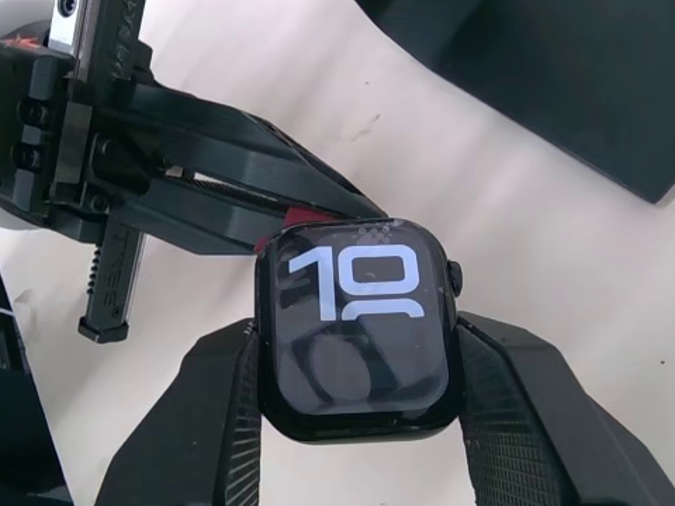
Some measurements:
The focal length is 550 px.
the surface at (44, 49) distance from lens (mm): 123
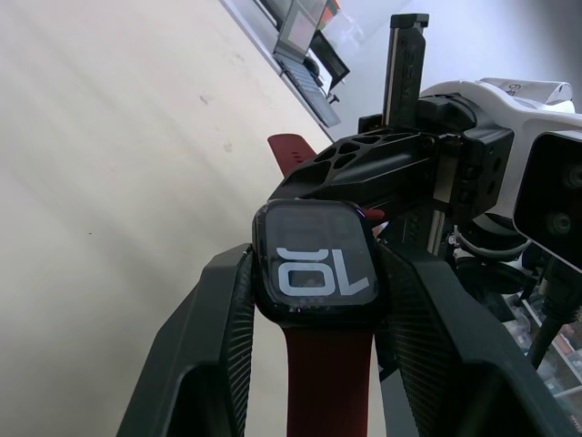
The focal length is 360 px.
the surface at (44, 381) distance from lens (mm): 115
